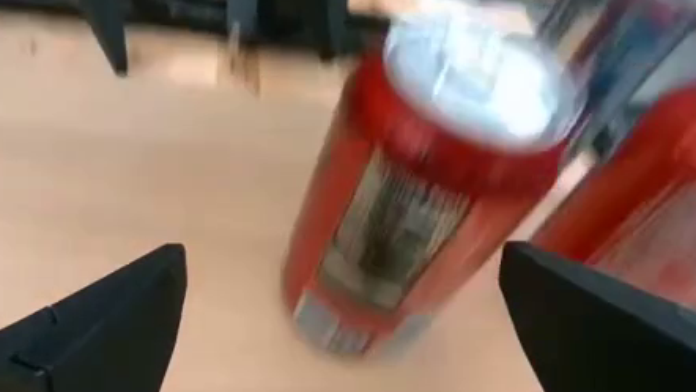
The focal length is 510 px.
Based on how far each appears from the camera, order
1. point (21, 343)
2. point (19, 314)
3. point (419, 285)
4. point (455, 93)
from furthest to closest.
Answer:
point (19, 314) > point (419, 285) > point (455, 93) > point (21, 343)

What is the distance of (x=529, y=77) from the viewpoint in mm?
147

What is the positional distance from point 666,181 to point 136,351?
167 mm

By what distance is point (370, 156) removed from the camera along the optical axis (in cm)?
13.4

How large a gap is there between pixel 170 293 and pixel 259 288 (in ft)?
0.411

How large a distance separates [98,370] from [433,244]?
9.5 centimetres

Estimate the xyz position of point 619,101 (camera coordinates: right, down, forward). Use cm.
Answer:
(13.0, -4.6, 25.4)

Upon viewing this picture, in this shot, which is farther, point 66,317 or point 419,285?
point 419,285

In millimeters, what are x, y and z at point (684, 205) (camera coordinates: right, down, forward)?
(107, 3, 172)

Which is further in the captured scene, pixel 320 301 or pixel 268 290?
pixel 268 290

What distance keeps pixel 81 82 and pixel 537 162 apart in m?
0.236

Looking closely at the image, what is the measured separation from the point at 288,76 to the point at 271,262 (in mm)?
356

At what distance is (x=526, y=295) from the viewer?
0.101 metres

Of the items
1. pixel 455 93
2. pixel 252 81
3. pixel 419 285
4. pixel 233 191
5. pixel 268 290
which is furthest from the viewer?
pixel 252 81

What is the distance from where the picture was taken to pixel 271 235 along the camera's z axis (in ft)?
0.780

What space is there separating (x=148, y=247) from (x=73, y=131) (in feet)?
0.254

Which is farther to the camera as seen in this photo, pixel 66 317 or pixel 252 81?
pixel 252 81

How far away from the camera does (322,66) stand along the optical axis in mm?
568

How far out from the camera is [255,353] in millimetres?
201

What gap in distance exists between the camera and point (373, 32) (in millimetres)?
625

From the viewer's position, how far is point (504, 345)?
23.6 cm

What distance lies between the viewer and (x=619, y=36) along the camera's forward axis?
0.725 feet

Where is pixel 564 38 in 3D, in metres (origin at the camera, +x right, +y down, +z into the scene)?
(0.096, -0.070, 0.232)
